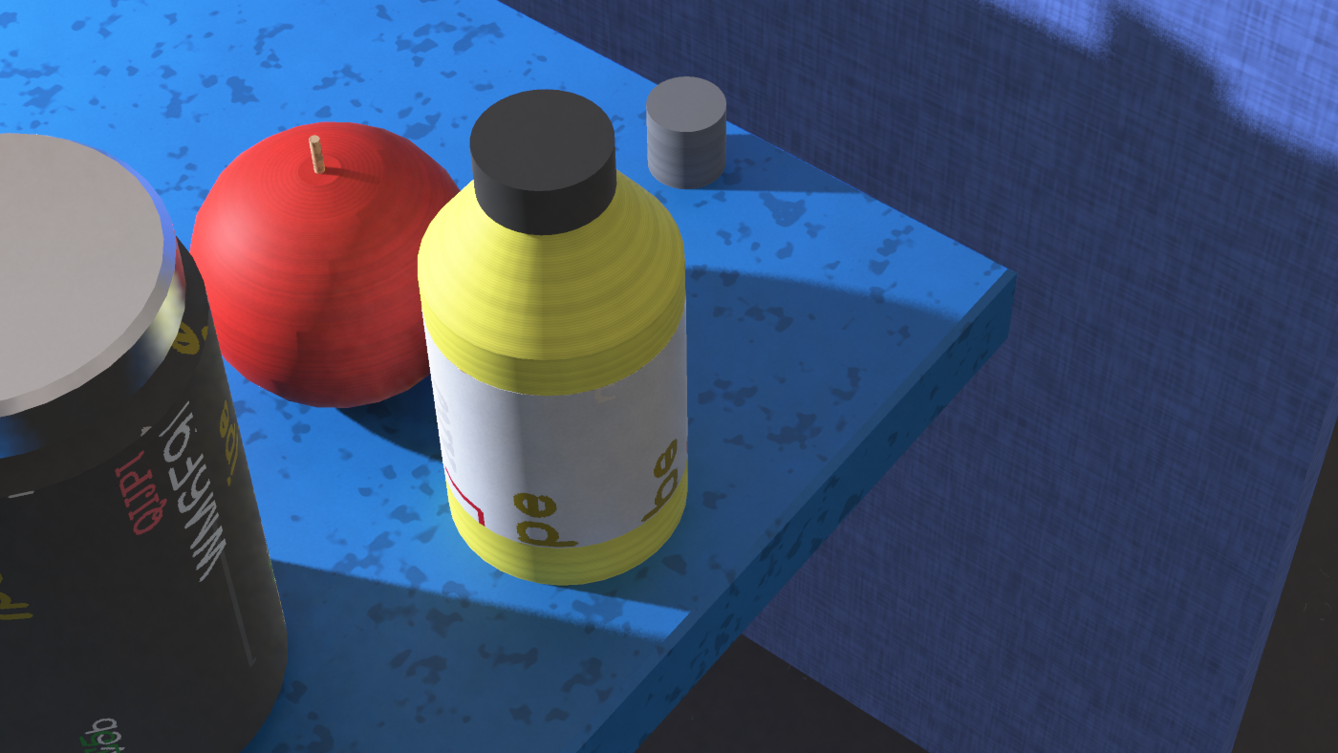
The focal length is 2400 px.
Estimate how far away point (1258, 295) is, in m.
1.008
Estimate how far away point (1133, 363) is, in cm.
108.7
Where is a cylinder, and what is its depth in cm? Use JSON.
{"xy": [686, 132], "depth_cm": 63.5}
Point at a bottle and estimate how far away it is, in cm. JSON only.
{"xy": [557, 347], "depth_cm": 50.4}
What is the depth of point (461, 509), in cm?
56.7
